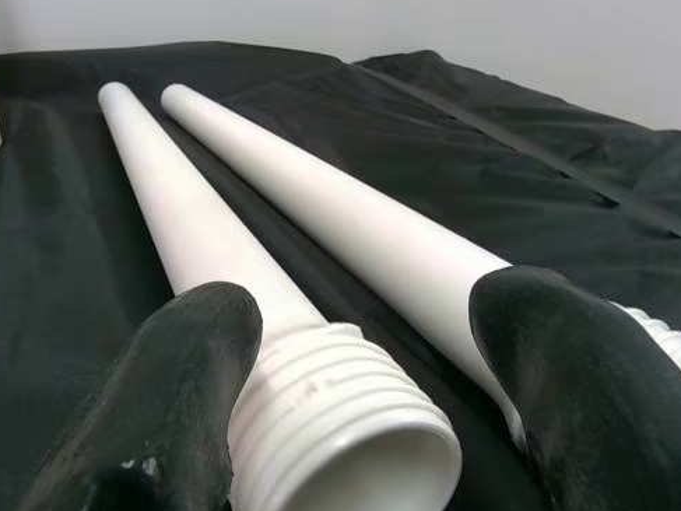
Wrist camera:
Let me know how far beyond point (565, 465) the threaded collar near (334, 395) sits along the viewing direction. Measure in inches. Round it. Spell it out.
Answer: One inch
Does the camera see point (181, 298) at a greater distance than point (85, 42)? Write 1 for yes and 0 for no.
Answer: 0
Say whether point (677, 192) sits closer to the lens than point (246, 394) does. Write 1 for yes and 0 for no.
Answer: 0
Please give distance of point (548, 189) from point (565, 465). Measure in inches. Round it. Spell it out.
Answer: Ten inches
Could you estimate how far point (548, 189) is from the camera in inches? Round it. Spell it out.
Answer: Twelve inches
